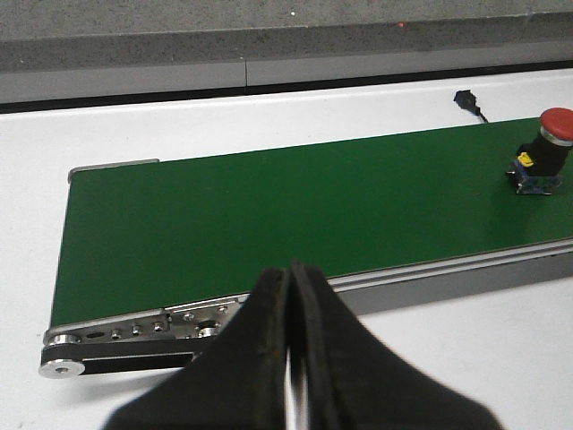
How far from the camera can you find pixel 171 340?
31.7 centimetres

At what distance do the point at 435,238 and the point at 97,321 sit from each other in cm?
26.5

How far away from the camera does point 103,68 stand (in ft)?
1.740

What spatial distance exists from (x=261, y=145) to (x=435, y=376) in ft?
1.014

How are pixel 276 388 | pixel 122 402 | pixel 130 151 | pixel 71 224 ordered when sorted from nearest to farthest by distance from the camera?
pixel 276 388, pixel 122 402, pixel 71 224, pixel 130 151

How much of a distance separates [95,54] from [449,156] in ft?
1.337

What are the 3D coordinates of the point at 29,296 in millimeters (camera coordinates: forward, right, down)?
(390, -225, 87)

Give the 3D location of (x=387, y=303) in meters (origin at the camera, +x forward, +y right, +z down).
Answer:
(0.388, 0.088, 0.093)

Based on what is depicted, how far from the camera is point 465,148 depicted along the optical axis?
440 millimetres

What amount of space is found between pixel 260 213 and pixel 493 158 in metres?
0.236

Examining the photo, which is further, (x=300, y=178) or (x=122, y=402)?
(x=300, y=178)

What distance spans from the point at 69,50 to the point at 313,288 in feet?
1.678

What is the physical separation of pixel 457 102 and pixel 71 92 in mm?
500

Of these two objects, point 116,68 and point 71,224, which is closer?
point 71,224

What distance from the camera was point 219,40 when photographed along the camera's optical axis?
0.526 meters

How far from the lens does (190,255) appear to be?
1.132 feet

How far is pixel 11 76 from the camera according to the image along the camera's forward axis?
51.9 centimetres

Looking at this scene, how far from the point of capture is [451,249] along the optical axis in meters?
0.359

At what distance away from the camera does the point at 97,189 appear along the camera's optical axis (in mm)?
385

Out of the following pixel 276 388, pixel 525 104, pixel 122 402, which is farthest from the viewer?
pixel 525 104

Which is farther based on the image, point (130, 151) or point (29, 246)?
point (130, 151)

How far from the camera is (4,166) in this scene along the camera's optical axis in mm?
490

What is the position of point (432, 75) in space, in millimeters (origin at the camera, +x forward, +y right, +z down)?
(636, 209, -174)
